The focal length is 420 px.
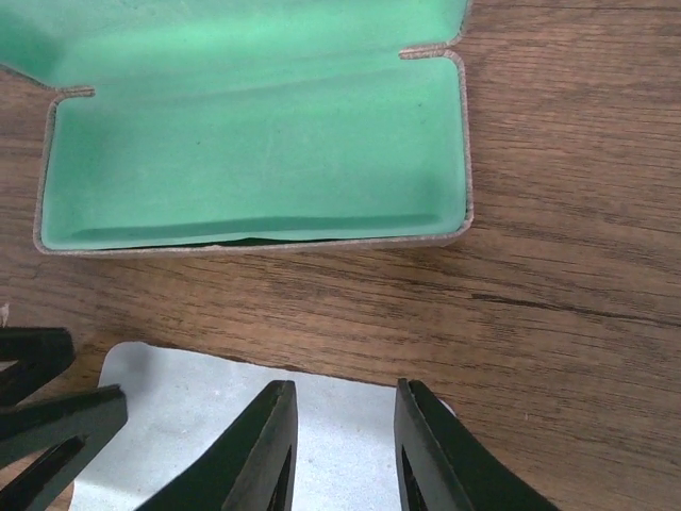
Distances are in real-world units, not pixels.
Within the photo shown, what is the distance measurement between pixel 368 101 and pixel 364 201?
0.131ft

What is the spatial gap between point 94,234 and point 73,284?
0.075 ft

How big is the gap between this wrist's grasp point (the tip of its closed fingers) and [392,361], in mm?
51

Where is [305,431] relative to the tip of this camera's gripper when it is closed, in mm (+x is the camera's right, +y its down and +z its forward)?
(-13, 27, 49)

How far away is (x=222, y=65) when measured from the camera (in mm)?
152

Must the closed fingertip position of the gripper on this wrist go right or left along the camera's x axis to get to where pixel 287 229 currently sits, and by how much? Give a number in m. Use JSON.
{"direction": "left", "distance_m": 0.020}

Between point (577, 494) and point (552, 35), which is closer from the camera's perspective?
point (577, 494)

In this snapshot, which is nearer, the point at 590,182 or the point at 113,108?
the point at 590,182

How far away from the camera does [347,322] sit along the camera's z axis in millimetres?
148

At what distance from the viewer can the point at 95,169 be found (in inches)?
6.90

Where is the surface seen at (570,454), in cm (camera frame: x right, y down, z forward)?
(7.3, 6.2, 12.8)

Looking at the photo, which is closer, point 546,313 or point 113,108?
point 546,313

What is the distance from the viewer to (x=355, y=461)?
0.457 feet

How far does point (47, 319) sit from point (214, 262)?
0.076m

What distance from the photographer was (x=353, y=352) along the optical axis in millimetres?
146

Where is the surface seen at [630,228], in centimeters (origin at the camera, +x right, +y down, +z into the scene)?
(9.7, -0.9, 13.7)

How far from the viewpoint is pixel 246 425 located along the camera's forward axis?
0.230 feet

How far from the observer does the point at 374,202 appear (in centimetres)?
15.2

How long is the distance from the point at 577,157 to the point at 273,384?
0.420 feet

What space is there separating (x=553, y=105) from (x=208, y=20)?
124mm

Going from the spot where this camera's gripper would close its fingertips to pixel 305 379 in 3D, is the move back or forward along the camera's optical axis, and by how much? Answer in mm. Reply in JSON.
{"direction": "forward", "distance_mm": 52}

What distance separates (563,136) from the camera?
0.479ft

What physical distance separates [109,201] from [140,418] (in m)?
0.088

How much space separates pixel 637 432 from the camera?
12.6cm

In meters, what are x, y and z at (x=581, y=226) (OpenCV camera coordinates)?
(0.082, -0.010, 0.140)
